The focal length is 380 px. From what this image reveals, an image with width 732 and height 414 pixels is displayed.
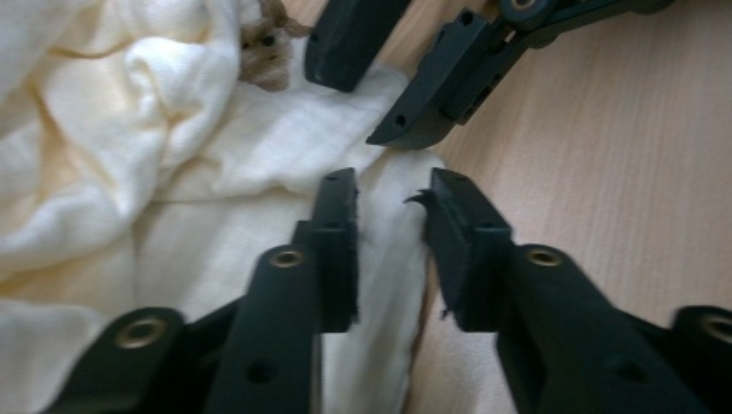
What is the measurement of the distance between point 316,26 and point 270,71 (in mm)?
26

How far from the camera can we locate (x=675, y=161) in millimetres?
127

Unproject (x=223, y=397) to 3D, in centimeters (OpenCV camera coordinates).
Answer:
(-1.7, 2.2, 4.4)

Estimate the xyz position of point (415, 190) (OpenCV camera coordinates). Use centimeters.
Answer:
(1.5, -0.5, 11.5)

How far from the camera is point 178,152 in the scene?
0.304ft

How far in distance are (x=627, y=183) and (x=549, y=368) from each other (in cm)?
9.7

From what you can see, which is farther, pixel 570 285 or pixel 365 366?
pixel 365 366

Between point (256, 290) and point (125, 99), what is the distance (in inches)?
2.34

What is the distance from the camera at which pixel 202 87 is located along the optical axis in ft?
0.289

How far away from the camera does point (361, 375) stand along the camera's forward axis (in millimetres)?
97

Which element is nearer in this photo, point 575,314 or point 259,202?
point 575,314

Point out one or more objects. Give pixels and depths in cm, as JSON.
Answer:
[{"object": "cloth", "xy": [171, 199], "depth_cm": 11.0}]

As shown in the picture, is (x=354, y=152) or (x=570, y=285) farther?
(x=354, y=152)

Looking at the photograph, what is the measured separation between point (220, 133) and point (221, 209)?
0.023m

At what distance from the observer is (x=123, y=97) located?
86mm

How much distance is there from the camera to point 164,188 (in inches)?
4.25

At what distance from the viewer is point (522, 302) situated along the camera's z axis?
2.46 inches

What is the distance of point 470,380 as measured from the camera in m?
0.098
